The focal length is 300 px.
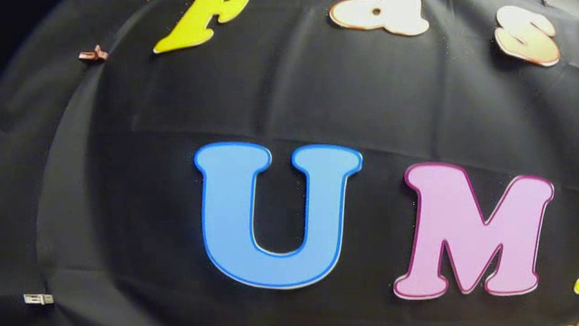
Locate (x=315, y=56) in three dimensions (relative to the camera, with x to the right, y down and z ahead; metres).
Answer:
(0.040, -0.275, 0.618)

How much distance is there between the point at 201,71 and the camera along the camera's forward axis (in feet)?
2.174

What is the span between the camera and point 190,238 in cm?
55.8

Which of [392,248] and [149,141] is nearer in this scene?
[392,248]

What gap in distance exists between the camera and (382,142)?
536mm

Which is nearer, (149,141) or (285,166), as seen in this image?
(285,166)

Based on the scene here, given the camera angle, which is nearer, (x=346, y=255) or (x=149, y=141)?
(x=346, y=255)

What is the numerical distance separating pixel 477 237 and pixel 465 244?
3.2cm

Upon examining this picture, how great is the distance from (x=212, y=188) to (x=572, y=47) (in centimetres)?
101.5

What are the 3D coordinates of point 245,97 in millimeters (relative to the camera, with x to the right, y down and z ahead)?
(-104, -162, 615)

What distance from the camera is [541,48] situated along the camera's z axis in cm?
49.0

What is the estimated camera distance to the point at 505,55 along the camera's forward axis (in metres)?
0.511

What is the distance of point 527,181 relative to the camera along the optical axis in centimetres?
43.7

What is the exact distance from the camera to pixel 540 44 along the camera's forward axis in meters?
0.493

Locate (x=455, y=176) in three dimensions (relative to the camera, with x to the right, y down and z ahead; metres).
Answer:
(0.312, 0.020, 0.481)

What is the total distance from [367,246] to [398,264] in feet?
0.241

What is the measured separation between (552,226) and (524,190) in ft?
0.401

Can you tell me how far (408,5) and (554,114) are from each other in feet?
1.576

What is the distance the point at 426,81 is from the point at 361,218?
0.356 metres

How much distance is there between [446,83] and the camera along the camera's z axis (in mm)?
531

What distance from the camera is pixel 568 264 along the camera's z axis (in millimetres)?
370
